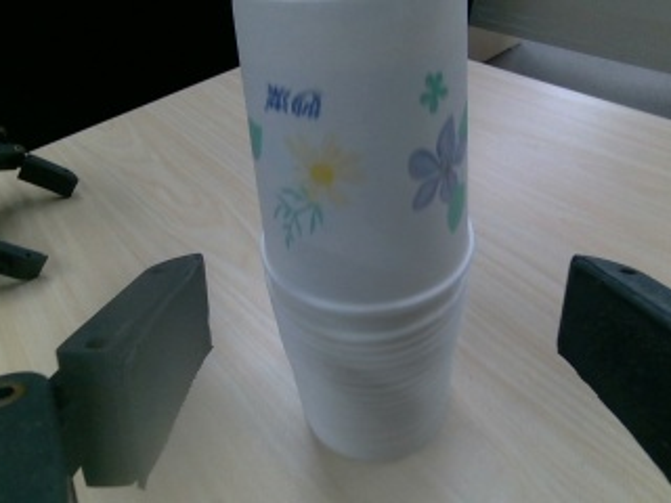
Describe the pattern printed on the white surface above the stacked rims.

Flowers and leaves

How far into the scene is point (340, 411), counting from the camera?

Point (340, 411) is at a depth of 18.0 cm.

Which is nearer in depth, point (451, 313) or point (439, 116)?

Between point (451, 313) and point (439, 116), the one more in the foreground is point (439, 116).

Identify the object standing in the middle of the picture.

It is a stack of white disposable cups.

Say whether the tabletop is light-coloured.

Yes, it is.

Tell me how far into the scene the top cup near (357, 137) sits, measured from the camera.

The top cup near (357, 137) appears at a camera distance of 10.6 cm.

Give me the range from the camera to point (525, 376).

The picture puts point (525, 376) at a depth of 23.0 cm.

